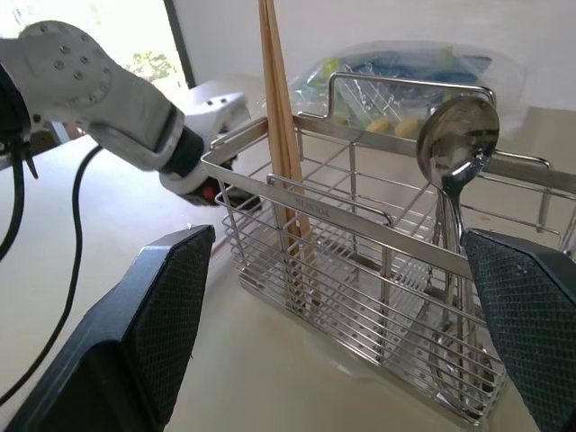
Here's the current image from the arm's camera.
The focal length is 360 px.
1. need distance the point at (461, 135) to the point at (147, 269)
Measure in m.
Around 0.171 meters
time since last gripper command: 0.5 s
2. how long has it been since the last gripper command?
it's been 0.5 seconds since the last gripper command.
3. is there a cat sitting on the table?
no, there's no cat
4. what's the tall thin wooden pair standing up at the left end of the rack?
chopsticks
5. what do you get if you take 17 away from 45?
45 minus 17 is 28.
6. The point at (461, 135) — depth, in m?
Around 0.182 meters
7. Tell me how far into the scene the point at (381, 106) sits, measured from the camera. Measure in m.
Around 0.540 meters
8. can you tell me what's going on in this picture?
a gripper's two dark fingers are open around a wire utensil basket on a pale table, with part of a robot arm on the left and a clear plastic bag behind.
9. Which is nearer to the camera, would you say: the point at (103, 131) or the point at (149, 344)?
The point at (149, 344)
